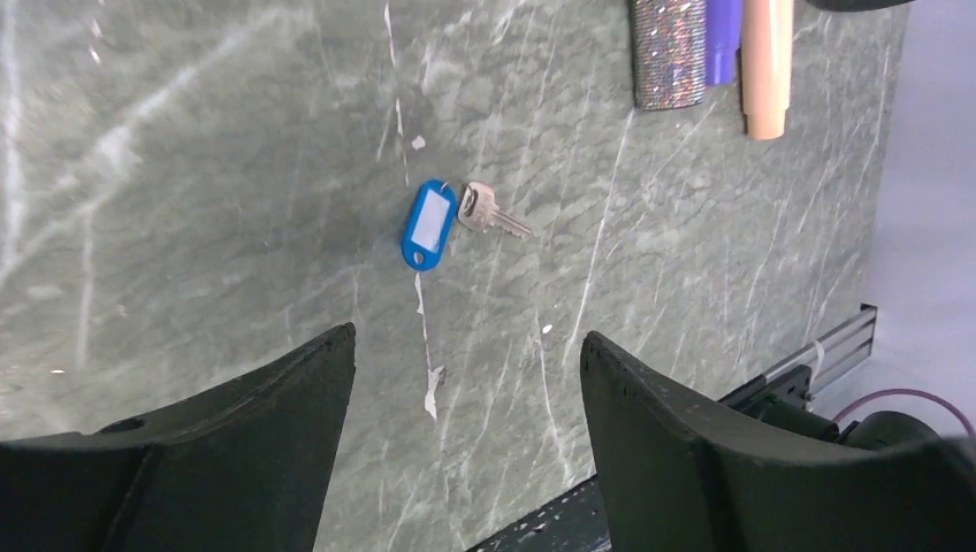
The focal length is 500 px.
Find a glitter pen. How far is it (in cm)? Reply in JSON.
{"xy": [679, 35], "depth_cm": 28.2}
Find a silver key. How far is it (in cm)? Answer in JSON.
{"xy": [479, 213], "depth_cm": 26.5}
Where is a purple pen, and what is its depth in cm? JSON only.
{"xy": [719, 37], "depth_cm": 31.3}
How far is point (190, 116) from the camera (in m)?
0.188
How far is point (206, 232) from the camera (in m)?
0.199
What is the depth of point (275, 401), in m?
0.093
